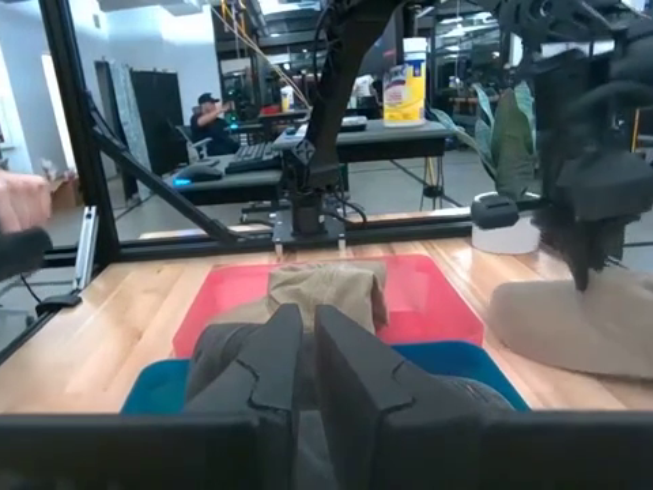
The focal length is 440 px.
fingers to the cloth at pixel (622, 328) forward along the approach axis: 9.2 in
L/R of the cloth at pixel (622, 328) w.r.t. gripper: Right
